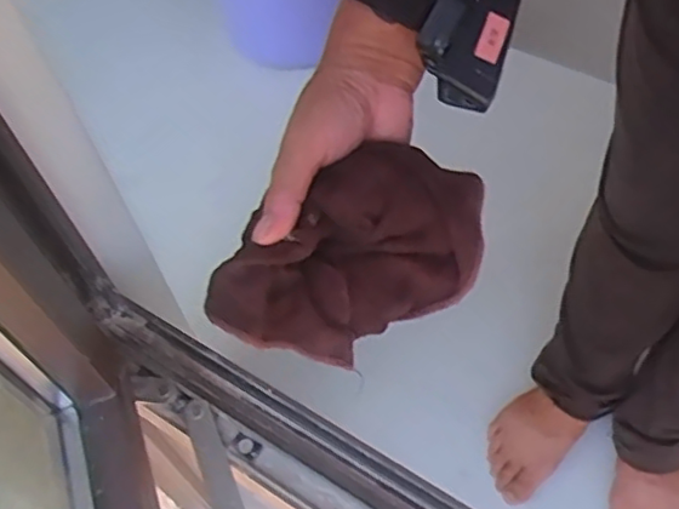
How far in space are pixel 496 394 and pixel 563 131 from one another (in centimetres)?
38.0

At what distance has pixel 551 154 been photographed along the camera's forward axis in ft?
3.190

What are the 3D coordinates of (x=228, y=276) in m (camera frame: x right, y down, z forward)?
(-0.058, 0.012, 0.366)

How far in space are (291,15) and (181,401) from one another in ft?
3.540

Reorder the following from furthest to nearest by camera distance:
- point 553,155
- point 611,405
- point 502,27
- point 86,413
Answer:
point 553,155, point 611,405, point 86,413, point 502,27

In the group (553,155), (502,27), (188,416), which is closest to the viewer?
(502,27)

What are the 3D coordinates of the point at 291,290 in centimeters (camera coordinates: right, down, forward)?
(-2.6, 1.9, 37.8)

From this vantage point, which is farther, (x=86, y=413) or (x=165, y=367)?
(x=165, y=367)

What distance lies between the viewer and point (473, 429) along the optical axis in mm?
993

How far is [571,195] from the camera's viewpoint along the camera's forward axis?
999 mm

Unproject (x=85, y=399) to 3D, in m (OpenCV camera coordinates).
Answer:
(-0.145, 0.083, 0.403)

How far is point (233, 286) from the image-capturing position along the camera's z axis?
0.367 metres

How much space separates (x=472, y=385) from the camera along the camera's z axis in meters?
1.002

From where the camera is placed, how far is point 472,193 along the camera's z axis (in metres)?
0.408

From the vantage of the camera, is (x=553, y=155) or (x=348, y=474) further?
(x=553, y=155)

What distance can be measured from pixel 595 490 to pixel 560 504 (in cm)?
4.9

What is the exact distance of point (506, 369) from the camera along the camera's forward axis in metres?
1.014

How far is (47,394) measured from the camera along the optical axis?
1.296 ft

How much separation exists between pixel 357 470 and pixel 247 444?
2.75 inches

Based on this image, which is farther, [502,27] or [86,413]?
[86,413]

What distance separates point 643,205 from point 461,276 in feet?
0.845

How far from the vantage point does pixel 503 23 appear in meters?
0.362

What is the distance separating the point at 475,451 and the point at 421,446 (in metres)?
0.075
